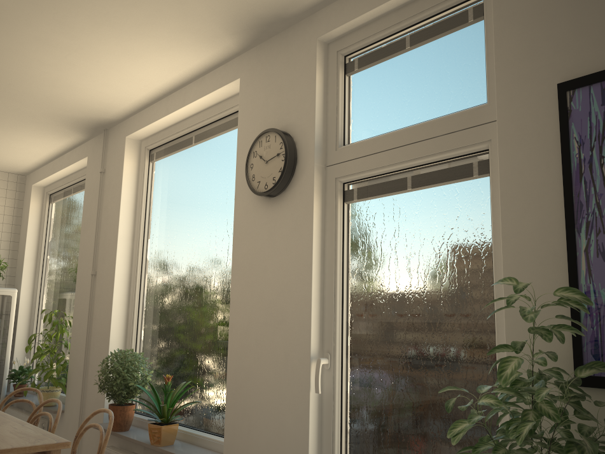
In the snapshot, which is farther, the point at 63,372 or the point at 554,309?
the point at 63,372

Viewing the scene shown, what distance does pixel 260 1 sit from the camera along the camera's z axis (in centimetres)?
289

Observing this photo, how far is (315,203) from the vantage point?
280cm

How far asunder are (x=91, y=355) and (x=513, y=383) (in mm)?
3685

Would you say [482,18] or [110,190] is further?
[110,190]

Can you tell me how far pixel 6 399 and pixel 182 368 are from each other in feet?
3.86

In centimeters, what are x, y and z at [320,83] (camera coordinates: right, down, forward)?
(10, -74, 293)

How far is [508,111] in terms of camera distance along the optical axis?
6.81 ft

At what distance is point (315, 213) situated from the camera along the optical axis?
2793mm

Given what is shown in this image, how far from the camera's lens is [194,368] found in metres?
3.69

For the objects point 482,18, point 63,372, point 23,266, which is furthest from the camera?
point 23,266

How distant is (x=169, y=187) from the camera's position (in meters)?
4.27

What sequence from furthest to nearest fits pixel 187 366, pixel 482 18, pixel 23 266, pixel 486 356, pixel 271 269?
pixel 23 266
pixel 187 366
pixel 271 269
pixel 482 18
pixel 486 356

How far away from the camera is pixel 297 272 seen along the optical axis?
2809 mm

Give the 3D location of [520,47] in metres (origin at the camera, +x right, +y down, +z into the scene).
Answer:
(0.80, -0.66, 2.07)

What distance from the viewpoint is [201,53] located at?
3456 mm

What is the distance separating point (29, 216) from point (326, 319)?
4703 mm

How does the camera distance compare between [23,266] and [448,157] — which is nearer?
[448,157]

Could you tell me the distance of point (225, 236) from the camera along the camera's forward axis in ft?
11.9

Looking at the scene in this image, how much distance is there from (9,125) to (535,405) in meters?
4.75

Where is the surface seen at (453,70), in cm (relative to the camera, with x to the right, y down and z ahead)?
(65, -67, 242)

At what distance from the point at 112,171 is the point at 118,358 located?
1.59 metres

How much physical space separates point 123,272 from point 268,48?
217cm
